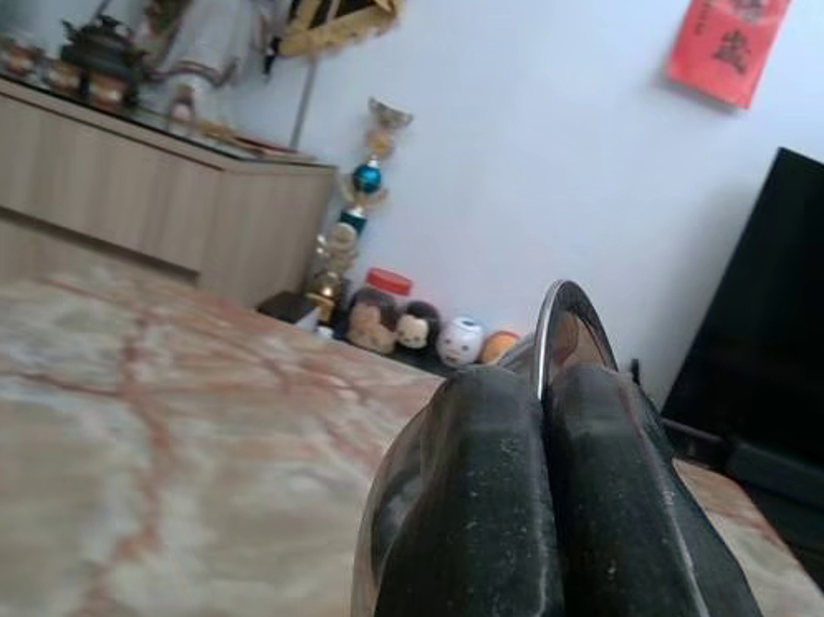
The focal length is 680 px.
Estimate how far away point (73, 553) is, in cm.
34.7
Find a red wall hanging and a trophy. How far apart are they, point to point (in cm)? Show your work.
Red wall hanging: at (735, 20), depth: about 137.7 cm
Trophy: at (368, 179), depth: about 146.1 cm
Difference in the image plane: about 82.9 cm
Depth difference = 146.1 - 137.7 = 8.4 cm
Distance = sqrt(difference in the image plane^2 + depth difference^2) = sqrt(82.9^2 + 8.4^2) = 83.3 cm
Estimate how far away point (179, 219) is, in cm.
96.6
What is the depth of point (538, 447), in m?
0.07
